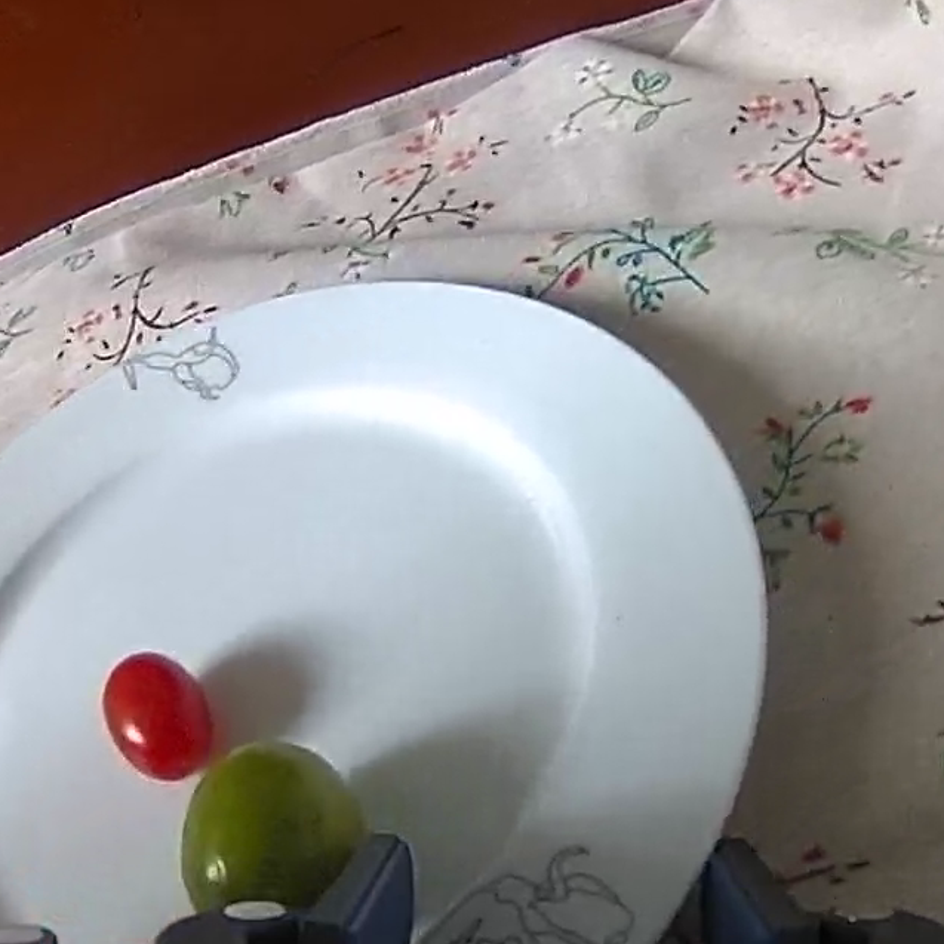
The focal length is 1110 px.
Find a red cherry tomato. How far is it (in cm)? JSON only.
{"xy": [154, 707], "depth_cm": 18.9}
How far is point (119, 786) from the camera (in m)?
0.201
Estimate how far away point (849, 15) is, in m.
0.273
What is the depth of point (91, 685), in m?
0.218
